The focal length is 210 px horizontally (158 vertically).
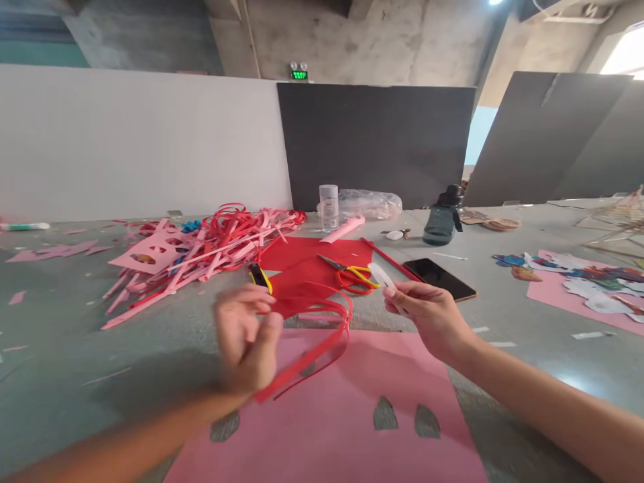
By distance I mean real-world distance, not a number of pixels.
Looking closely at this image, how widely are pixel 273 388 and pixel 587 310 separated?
0.57 meters

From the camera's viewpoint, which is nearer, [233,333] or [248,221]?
[233,333]

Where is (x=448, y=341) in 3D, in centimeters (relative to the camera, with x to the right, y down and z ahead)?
(14.3, 14.9, 22.2)

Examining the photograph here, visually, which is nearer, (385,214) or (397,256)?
(397,256)

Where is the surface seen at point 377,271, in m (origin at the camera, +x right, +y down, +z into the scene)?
(0.081, 0.057, 0.296)

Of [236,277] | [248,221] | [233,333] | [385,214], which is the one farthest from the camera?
[385,214]

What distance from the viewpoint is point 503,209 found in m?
0.91

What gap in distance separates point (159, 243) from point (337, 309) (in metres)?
0.55

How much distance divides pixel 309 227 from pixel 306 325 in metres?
0.50

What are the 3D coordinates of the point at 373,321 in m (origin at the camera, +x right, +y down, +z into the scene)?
(0.092, 0.186, 0.361)

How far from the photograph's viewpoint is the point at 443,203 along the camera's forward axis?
1.782 feet

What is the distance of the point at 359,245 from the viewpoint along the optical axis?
0.63m

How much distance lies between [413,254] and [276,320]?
0.46 meters

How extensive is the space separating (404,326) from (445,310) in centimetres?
12.8

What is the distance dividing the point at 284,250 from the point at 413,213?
2.053 ft

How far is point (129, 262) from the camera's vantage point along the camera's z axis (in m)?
0.56

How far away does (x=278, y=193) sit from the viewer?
0.94 metres

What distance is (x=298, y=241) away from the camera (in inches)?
25.67

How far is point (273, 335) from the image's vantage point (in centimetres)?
22.2

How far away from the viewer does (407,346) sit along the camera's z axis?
0.31m

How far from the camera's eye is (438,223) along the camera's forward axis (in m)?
0.56

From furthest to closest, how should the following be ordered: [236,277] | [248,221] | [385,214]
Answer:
[385,214], [248,221], [236,277]
